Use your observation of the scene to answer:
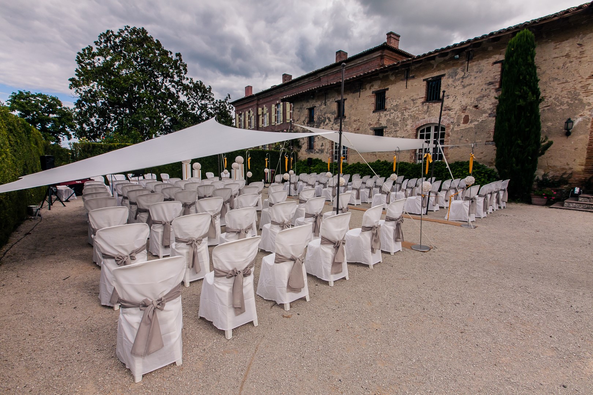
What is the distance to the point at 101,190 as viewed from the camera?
518 centimetres

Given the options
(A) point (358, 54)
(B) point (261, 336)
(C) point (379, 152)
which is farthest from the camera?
(A) point (358, 54)

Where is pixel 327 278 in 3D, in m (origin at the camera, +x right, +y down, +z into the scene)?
(0.37, 0.96, 3.14)

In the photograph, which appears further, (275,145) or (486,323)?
(275,145)

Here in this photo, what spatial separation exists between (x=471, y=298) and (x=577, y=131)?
9213mm

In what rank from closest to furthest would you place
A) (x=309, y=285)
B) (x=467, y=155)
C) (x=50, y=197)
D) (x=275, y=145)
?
(x=309, y=285)
(x=50, y=197)
(x=467, y=155)
(x=275, y=145)

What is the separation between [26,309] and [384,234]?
4.31 m

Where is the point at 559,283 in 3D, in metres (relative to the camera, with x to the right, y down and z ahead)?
(3.15, 1.03, 3.16)

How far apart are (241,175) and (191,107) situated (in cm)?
1267

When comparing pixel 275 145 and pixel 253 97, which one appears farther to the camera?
pixel 253 97

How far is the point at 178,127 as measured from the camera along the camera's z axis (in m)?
20.5

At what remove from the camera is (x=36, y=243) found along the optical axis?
448cm

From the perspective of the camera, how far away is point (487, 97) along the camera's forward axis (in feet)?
32.1

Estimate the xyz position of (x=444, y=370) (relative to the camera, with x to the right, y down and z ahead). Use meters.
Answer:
(1.03, 1.20, 1.83)

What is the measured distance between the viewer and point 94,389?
1.65 meters

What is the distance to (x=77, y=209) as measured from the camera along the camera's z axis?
24.6 ft

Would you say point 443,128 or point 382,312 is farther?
point 443,128

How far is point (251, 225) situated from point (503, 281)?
127 inches

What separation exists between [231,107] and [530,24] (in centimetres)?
2533

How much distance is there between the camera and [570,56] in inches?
324

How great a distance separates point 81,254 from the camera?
402cm

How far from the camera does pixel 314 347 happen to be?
6.73 feet

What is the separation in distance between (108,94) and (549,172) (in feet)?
76.3
